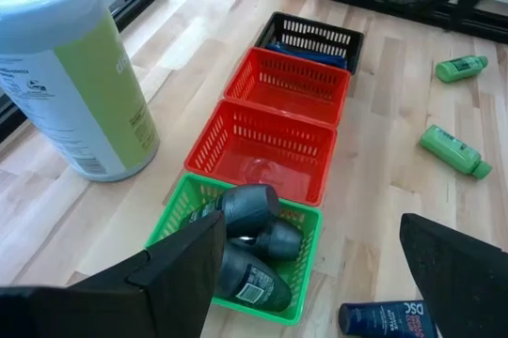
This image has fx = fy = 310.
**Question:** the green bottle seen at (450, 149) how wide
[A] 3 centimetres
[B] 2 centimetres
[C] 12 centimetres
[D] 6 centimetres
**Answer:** [A]

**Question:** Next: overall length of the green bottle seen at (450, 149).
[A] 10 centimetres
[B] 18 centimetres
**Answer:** [A]

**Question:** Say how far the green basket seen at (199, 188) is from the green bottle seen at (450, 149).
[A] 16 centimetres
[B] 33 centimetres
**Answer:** [B]

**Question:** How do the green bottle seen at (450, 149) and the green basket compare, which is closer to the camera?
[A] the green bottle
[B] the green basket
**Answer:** [B]

